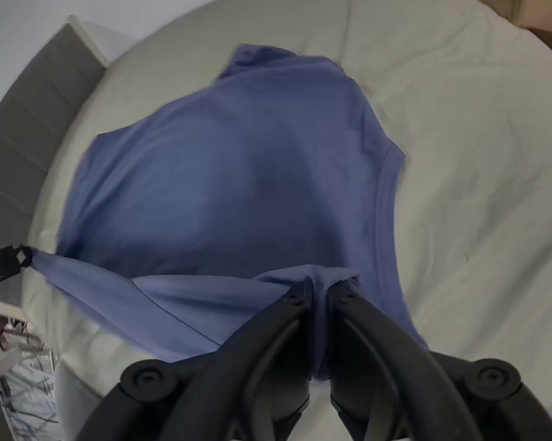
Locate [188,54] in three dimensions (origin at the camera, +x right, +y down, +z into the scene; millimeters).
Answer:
(-228, -379, 451)

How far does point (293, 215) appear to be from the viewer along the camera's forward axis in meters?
0.226

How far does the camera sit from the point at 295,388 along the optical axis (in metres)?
0.082

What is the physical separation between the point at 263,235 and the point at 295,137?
11.0 centimetres

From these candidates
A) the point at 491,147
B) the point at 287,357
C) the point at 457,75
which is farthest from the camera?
the point at 457,75

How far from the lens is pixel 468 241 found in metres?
0.156

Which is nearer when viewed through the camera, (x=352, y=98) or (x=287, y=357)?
(x=287, y=357)

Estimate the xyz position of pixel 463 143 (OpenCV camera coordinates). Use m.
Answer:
(0.191, -0.075, 0.180)

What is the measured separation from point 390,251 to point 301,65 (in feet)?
0.804

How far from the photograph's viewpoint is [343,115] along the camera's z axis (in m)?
0.233

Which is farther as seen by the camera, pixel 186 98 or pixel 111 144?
pixel 111 144

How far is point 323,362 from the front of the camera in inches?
3.73

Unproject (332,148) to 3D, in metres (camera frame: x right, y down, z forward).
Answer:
(0.056, -0.073, 0.226)

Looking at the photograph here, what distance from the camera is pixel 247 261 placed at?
233 millimetres

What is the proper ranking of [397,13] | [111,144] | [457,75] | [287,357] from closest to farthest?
[287,357] → [457,75] → [397,13] → [111,144]

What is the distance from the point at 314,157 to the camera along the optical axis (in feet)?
0.753

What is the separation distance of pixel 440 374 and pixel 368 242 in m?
0.150

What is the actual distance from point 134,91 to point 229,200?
0.487m

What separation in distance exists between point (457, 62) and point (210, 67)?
0.427 meters

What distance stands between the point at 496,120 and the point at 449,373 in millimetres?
283

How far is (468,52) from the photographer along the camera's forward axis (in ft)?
0.674

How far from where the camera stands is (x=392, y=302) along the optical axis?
0.539ft

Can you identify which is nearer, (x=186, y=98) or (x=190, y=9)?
(x=186, y=98)
